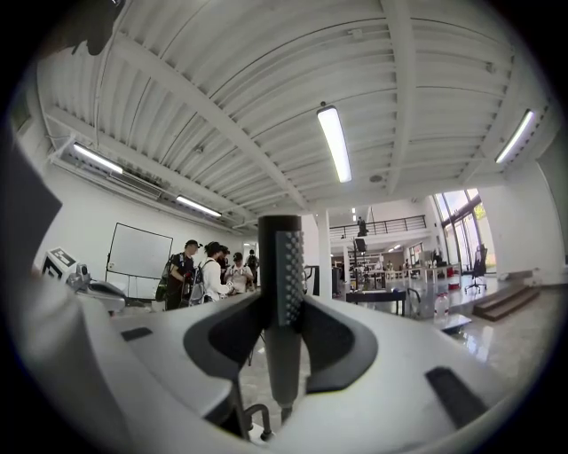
Q: What is the Euclidean distance between the spot at column 258, row 189 and the long ceiling tube light seen at column 335, row 142, in metres? Roughly is fine.
A: 1.9 metres
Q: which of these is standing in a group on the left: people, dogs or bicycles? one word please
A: people
Q: Does the camera see the spot at column 247, row 207 from a shorter distance than the long ceiling tube light seen at column 335, row 142? Yes or no?
A: no
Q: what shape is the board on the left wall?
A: the board is a rectangle.
Q: Tell me the distance from the viewpoint to the spot at column 350, row 144. Use metres. Roughly is fine.
A: 1.6 metres
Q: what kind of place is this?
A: it's a big indoor space with white walls and a ribbed white ceiling, like a workshop or lab.
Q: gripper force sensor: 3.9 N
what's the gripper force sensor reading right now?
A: the gripper force sensor reads 3.9 N.
